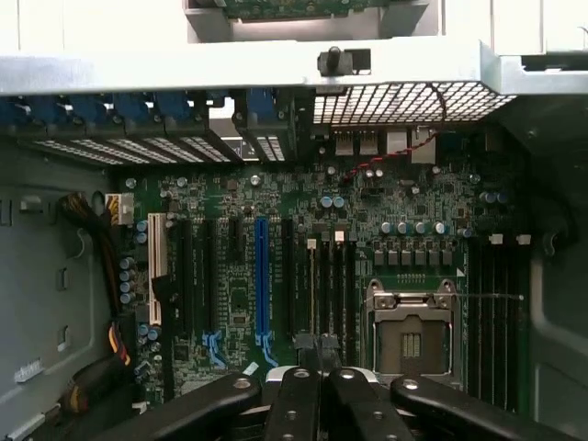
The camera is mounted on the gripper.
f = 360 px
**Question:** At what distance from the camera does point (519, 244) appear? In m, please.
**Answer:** Maybe 0.266 metres.

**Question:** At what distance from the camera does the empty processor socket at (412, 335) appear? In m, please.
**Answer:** Maybe 0.280 metres.

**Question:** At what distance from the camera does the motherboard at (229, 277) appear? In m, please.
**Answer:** Maybe 0.288 metres.

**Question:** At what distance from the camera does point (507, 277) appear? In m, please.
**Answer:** Maybe 0.278 metres.

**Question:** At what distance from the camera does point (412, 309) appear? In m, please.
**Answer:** Maybe 0.277 metres.

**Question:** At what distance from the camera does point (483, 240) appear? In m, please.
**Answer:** Maybe 0.264 metres.

